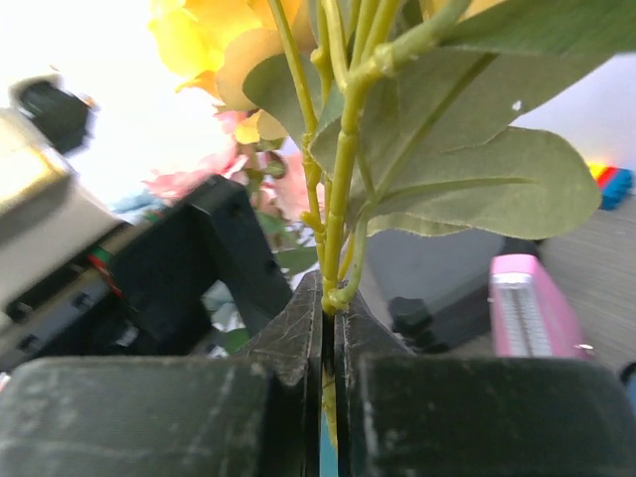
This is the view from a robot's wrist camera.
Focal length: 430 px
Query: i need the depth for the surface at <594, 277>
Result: approximately 0.569 m
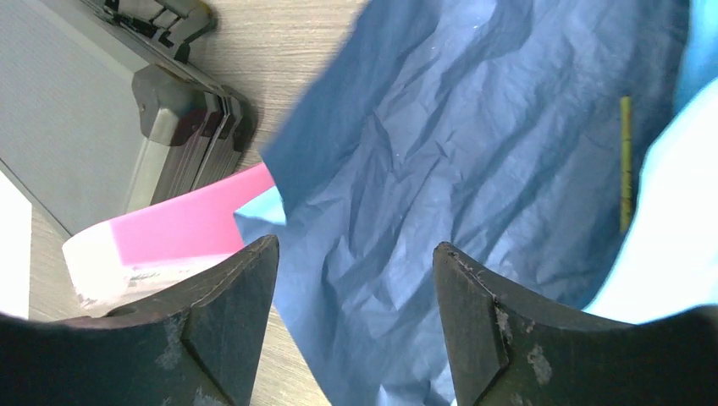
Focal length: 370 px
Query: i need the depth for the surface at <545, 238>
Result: approximately 0.268 m
